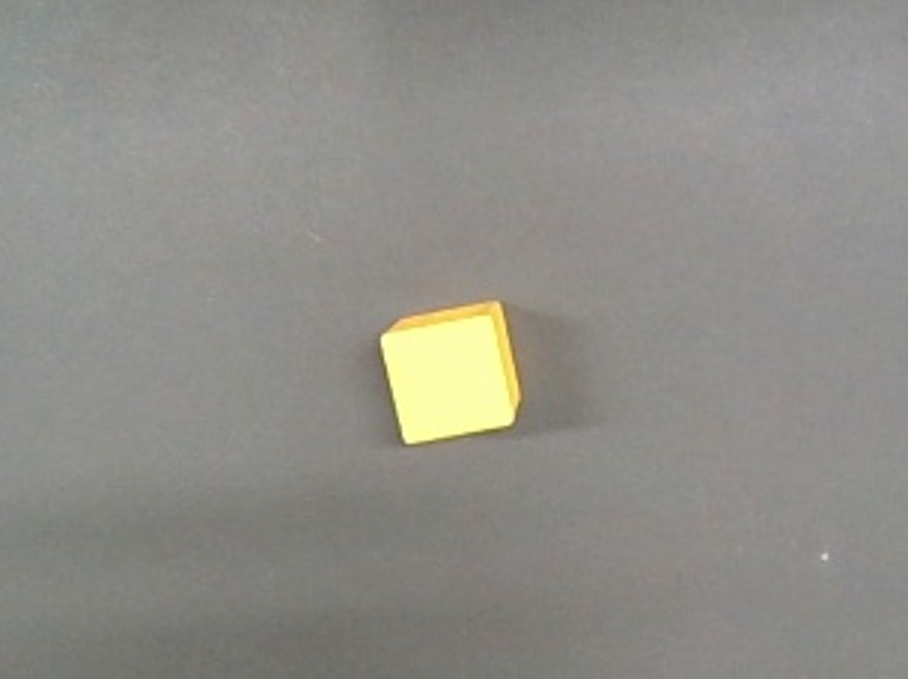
### What's the camera depth reading for the yellow block?
[1] 498 mm [2] 802 mm
1

### need width of the yellow block
[1] 94 mm [2] 30 mm [3] 53 mm
3

